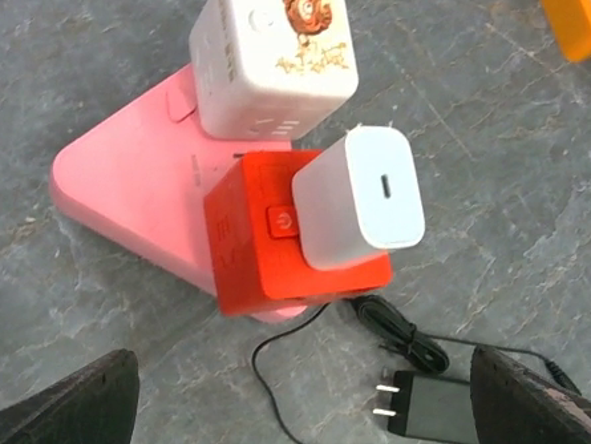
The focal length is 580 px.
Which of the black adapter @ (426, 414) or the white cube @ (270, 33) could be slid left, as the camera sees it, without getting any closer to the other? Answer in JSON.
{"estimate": "the white cube"}

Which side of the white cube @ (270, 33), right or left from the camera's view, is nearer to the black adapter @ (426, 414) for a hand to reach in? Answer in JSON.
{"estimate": "right"}

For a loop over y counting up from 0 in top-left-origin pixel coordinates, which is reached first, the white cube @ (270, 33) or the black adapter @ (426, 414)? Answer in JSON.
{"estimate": "the white cube"}

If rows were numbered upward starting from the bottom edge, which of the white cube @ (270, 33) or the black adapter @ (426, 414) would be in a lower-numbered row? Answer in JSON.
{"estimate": "the black adapter"}

